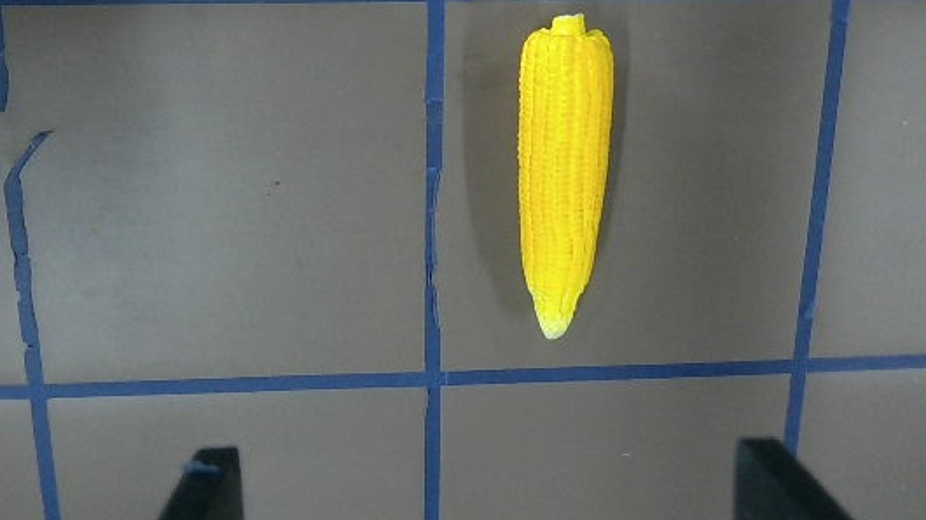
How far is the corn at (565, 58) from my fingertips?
Approx. 293 mm
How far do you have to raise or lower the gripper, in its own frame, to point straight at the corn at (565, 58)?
Up by 88 mm
